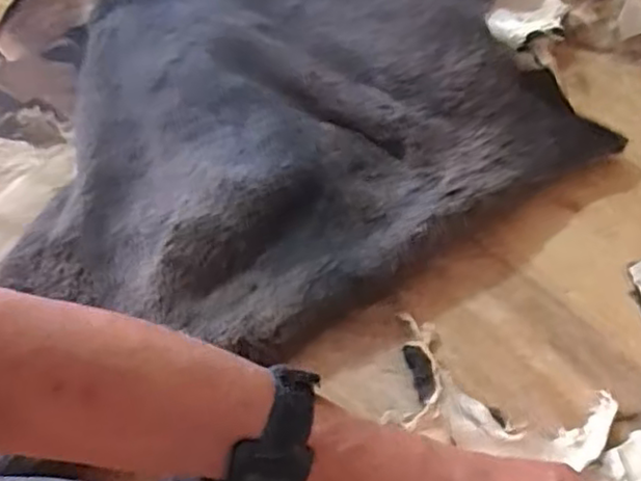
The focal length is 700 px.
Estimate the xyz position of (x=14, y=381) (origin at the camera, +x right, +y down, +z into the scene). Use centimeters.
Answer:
(-11.6, 5.5, 28.1)

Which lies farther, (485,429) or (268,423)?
(485,429)

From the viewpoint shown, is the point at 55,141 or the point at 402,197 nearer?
the point at 402,197

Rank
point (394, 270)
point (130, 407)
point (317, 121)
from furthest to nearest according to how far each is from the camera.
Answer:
point (317, 121)
point (394, 270)
point (130, 407)

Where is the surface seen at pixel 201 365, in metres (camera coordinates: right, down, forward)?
(-0.052, 0.055, 0.315)

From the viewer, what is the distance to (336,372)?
1.516ft

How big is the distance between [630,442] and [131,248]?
0.34m

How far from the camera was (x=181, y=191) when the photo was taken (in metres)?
0.48

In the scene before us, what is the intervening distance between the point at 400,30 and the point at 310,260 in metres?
0.22

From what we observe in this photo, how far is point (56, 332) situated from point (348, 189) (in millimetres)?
254

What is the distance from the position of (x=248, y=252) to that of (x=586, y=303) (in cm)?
24.3

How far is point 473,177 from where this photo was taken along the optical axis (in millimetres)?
504

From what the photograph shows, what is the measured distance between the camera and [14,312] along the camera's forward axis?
0.945 feet

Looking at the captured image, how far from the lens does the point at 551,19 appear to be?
55.6cm

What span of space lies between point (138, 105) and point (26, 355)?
28.9cm

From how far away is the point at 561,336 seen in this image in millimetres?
472

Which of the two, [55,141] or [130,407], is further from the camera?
[55,141]

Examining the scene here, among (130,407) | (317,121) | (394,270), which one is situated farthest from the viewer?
(317,121)

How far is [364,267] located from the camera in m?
0.46

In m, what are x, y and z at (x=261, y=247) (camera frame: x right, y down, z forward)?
(-0.038, 0.005, 0.471)

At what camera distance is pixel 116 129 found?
527mm

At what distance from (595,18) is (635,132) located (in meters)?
0.14

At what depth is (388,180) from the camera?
0.51 meters
